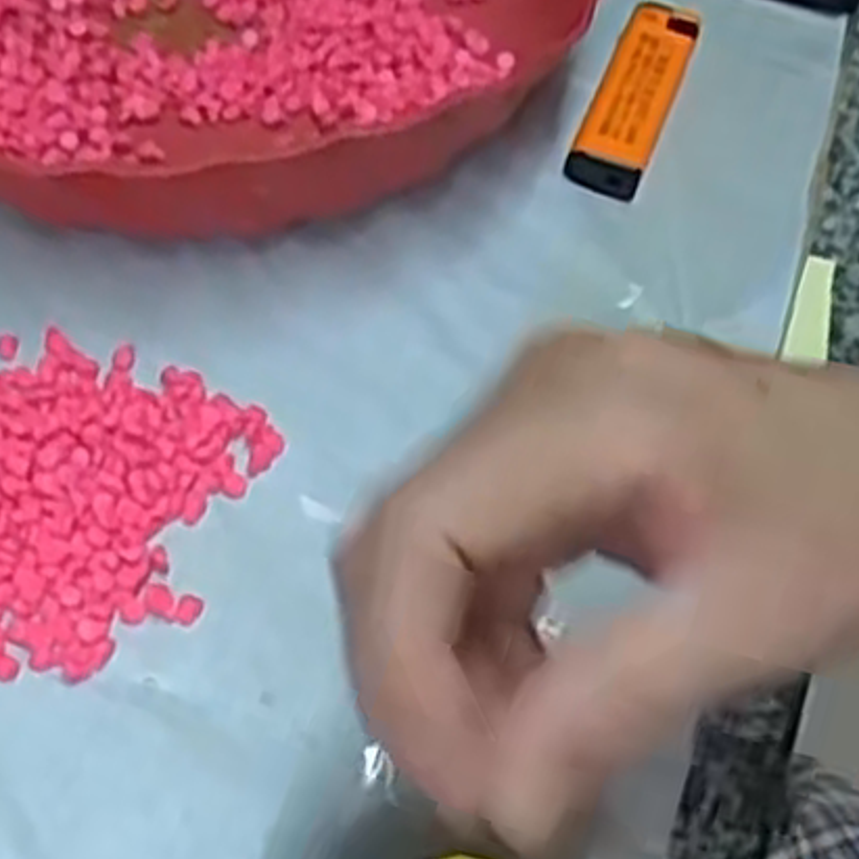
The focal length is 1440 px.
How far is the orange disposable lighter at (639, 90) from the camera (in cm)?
44.5
